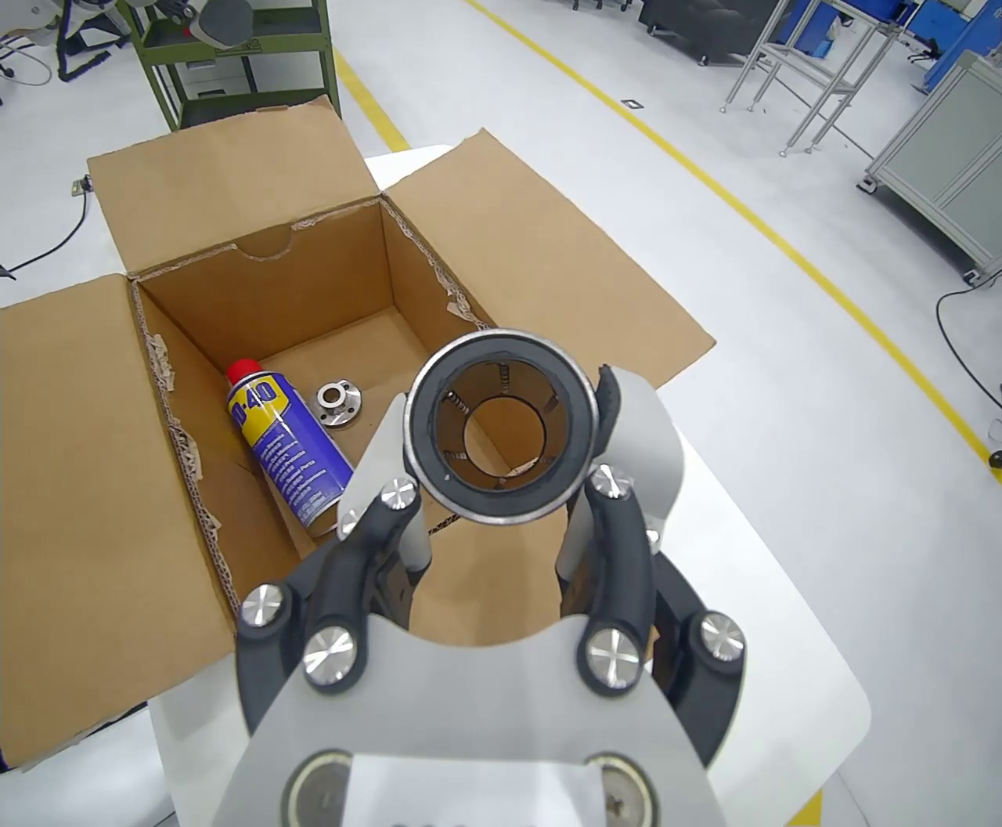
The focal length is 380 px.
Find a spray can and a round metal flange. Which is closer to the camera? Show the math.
Spray can: at (293, 449), depth ≈ 32.7 cm
Round metal flange: at (339, 400), depth ≈ 39.6 cm
Depths: 32.7 < 39.6
Closer to the camera: spray can
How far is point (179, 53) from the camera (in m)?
1.086
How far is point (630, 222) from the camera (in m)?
1.641
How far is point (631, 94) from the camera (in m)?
2.303
